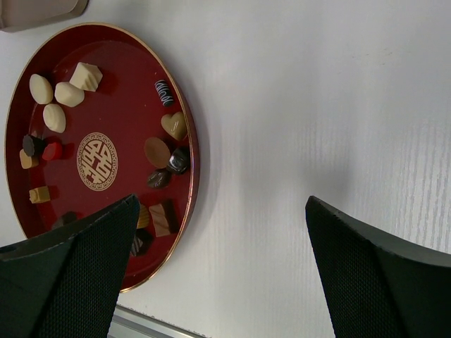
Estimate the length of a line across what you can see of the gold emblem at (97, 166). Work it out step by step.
True size ~ 7.0 cm
Edges: (97, 132), (97, 191)
Size in pixels = 191 - 132 = 59 px
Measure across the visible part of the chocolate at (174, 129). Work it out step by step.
True size ~ 2.4 cm
Edges: (171, 114), (176, 139)
Size in pixels = sqrt((176 - 171)**2 + (139 - 114)**2) = 25 px
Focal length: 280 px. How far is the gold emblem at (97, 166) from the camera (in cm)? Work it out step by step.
Distance from the camera = focal length * true size / size in pixels = 280 * 7.0 / 59 = 33.2 cm
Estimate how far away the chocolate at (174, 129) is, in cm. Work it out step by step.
Distance from the camera = focal length * true size / size in pixels = 280 * 2.4 / 25 = 26.9 cm
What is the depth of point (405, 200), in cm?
20.1
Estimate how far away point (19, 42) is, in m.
0.385
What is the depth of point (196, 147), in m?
0.257
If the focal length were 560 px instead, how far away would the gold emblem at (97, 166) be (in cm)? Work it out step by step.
Distance from the camera = focal length * true size / size in pixels = 560 * 7.0 / 59 = 66.4 cm
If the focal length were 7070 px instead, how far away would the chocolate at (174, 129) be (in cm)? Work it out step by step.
Distance from the camera = focal length * true size / size in pixels = 7070 * 2.4 / 25 = 678.7 cm
